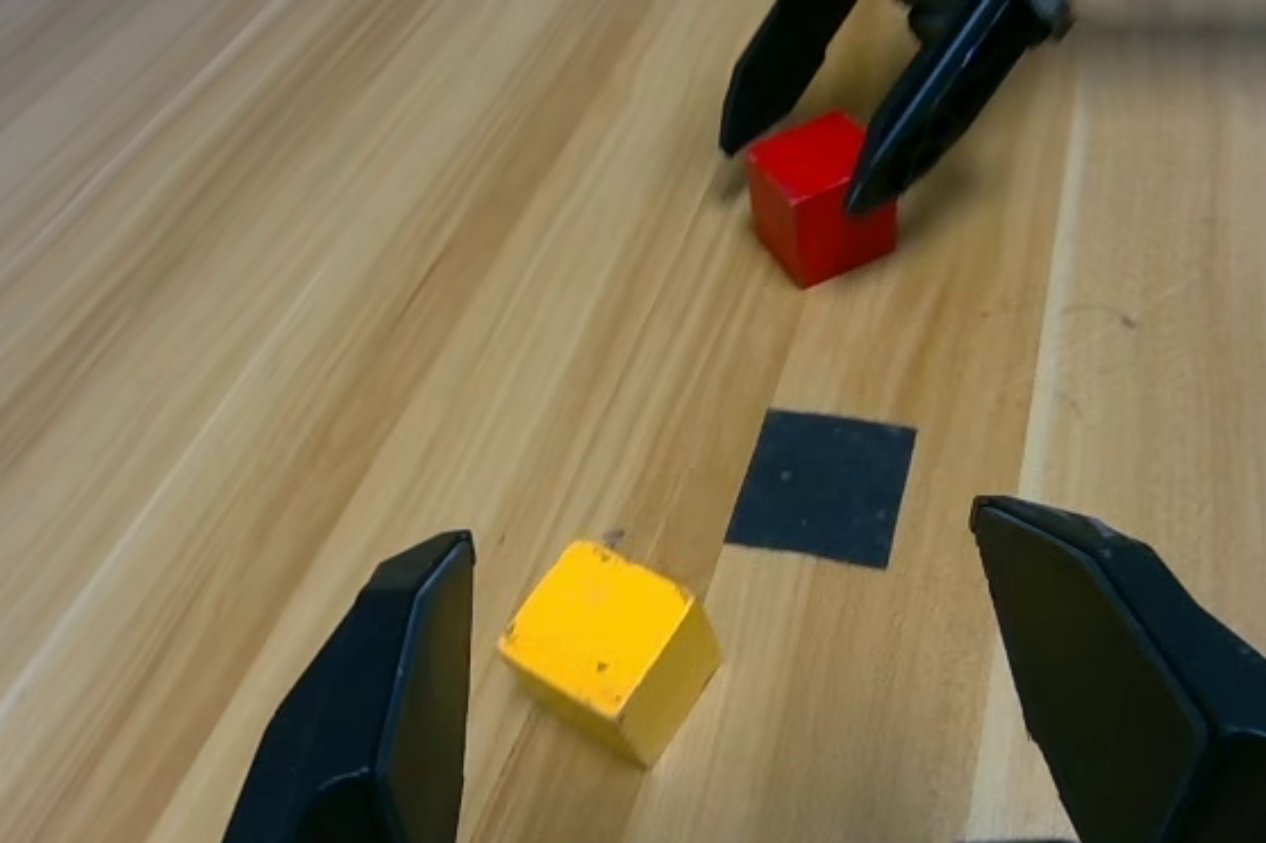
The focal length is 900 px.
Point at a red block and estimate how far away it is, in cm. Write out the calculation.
Pixel: (801, 169)
Opposite edges: (788, 131), (847, 269)
Size in the image = sqrt((847 - 788)^2 + (269 - 131)^2) = 150 px
Real size ≈ 5.4 cm
Depth = focal length * real size / size in the image = 900 * 5.4 / 150 = 32.4 cm
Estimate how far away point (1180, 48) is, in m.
0.360
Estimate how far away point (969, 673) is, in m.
0.229
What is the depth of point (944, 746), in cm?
22.0
